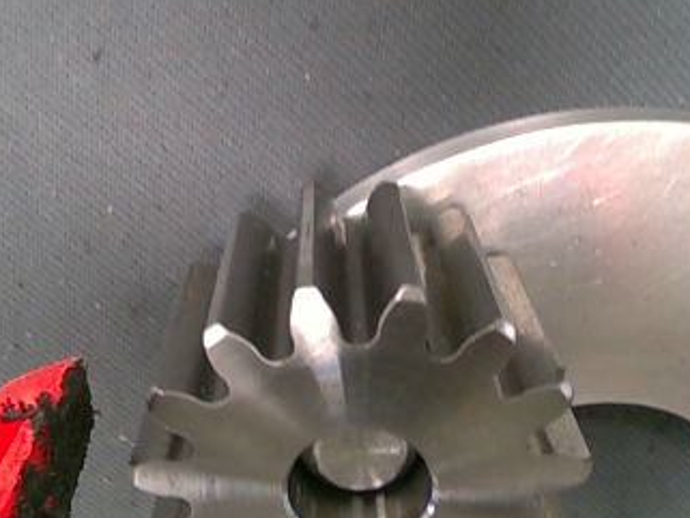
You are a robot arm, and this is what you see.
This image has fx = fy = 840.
Distance of the smaller gear at (x=355, y=467) from the lens? -> 96 millimetres
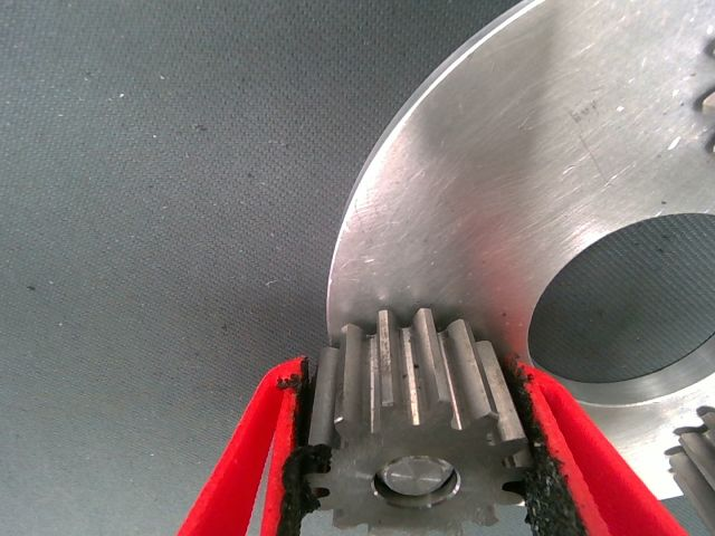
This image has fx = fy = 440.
Distance of the plate at (x=503, y=201) from the lens? -> 81 millimetres
